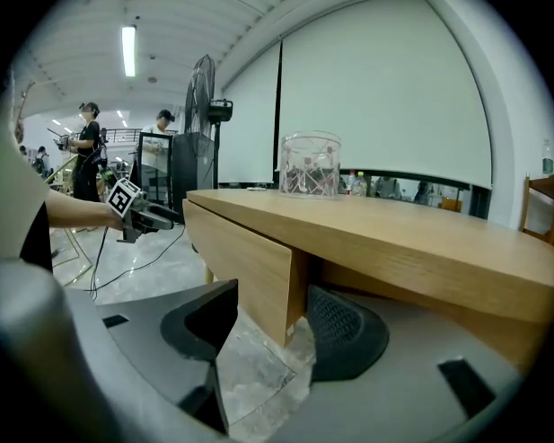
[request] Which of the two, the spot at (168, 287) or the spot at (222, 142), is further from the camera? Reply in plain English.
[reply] It's the spot at (222, 142).
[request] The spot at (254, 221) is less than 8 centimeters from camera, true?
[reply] No.
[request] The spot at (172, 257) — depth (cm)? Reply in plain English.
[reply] It's about 75.8 centimeters away.
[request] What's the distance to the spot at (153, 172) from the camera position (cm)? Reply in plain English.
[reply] About 110.0 centimeters.
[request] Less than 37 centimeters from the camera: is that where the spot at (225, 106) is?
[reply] No.
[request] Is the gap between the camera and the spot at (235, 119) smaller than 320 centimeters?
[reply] Yes.
